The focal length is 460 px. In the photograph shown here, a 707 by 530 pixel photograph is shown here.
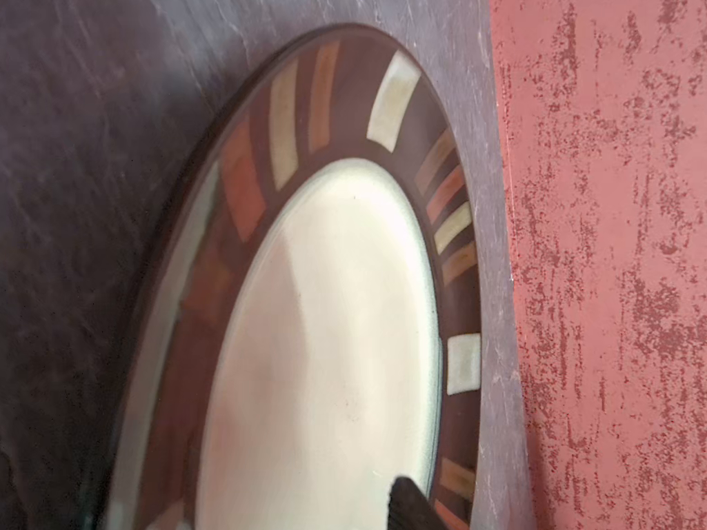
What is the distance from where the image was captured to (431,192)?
0.662 feet

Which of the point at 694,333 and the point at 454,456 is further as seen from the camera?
the point at 694,333

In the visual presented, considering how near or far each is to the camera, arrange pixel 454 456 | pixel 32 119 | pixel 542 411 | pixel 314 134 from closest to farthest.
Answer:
pixel 32 119 < pixel 314 134 < pixel 454 456 < pixel 542 411

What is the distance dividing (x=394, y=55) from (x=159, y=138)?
0.080m

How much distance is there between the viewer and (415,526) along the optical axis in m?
0.085

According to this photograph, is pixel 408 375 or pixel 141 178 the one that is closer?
pixel 141 178

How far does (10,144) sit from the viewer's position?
6.9 cm

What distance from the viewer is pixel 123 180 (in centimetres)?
8.9

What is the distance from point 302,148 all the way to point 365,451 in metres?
0.105

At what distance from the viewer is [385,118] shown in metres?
0.157

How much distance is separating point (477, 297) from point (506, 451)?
0.251 metres

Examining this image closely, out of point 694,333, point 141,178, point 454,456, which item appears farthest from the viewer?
point 694,333

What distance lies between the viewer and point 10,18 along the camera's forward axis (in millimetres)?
69

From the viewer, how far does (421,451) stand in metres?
0.217

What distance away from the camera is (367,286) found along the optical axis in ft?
0.545

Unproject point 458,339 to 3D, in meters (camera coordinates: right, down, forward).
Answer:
(0.047, 0.033, 0.239)

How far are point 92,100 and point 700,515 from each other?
62.1 cm

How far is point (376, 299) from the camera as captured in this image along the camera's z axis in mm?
173

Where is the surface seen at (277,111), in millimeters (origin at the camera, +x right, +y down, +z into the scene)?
(-17, -30, 96)

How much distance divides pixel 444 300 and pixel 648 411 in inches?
14.37

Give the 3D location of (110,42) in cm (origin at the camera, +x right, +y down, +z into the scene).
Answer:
(-5.0, -4.3, 8.6)

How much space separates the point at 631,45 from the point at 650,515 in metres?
0.426

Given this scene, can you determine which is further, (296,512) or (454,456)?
(454,456)
